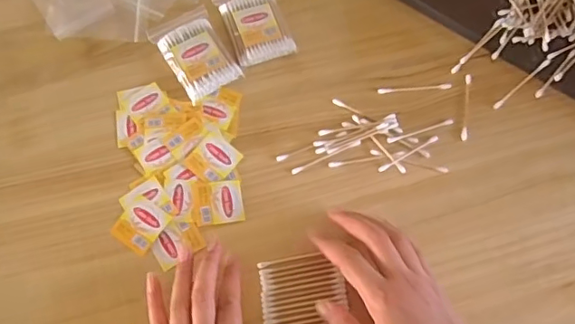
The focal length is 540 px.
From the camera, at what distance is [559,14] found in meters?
0.569

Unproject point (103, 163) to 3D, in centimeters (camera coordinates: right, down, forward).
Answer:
(-17.1, 0.1, 49.5)

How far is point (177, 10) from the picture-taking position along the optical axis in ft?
1.795

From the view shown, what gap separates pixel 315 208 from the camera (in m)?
0.488

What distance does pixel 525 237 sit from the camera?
50.5 cm

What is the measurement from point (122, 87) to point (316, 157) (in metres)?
0.203

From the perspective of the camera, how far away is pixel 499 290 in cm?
48.6

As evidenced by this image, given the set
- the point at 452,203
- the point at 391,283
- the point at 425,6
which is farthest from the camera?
the point at 425,6

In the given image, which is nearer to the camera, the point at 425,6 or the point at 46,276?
the point at 46,276

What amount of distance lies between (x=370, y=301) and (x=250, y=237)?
120 millimetres

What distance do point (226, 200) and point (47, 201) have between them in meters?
0.161

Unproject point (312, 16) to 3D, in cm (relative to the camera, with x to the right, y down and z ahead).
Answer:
(2.6, -14.8, 55.3)

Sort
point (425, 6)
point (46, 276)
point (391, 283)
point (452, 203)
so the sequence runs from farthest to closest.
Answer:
point (425, 6), point (452, 203), point (46, 276), point (391, 283)

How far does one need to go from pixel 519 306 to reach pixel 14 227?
1.450 feet

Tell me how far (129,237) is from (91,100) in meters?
0.144

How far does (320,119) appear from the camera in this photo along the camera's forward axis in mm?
525

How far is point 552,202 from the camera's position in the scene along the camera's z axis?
20.29 inches

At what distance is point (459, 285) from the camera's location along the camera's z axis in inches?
19.23

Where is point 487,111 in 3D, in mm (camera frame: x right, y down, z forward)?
(193, -49, 536)

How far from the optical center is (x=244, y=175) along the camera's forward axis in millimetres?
498

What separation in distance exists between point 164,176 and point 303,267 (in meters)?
0.150

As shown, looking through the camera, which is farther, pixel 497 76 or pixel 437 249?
pixel 497 76
